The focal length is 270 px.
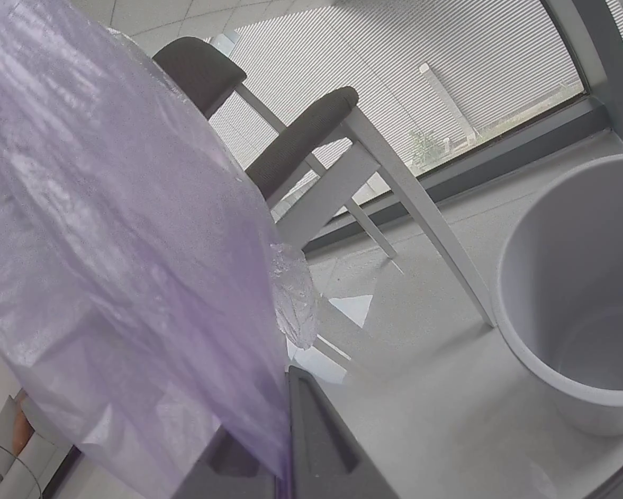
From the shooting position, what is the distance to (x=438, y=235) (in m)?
0.336

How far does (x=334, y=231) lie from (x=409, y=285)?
0.438 meters

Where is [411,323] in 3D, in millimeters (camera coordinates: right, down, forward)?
(211, 156, 564)

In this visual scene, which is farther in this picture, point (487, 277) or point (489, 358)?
point (487, 277)

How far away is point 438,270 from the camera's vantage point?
1.987 ft

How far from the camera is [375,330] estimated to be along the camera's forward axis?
623 millimetres

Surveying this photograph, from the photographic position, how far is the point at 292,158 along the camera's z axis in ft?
0.835

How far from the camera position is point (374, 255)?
834 millimetres

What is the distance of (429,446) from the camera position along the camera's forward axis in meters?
0.359

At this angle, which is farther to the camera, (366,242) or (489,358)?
(366,242)

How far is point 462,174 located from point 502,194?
0.120m

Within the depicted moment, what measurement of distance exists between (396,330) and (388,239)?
1.071 ft

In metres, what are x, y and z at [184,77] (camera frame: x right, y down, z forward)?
(-0.275, -0.382, 0.499)

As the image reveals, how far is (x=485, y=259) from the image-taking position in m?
0.524

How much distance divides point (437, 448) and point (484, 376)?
0.129 metres

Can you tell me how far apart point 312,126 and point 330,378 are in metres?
0.553

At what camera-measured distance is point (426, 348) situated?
0.495 meters

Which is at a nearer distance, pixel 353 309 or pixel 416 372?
pixel 416 372

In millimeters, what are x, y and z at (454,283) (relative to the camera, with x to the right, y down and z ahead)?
(300, 73, 548)

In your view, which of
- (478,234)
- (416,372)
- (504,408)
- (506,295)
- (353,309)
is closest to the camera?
(506,295)

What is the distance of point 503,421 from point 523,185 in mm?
506

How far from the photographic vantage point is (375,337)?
609mm

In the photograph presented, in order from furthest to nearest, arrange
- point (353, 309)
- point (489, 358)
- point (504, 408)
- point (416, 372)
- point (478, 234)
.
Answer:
1. point (353, 309)
2. point (478, 234)
3. point (416, 372)
4. point (489, 358)
5. point (504, 408)
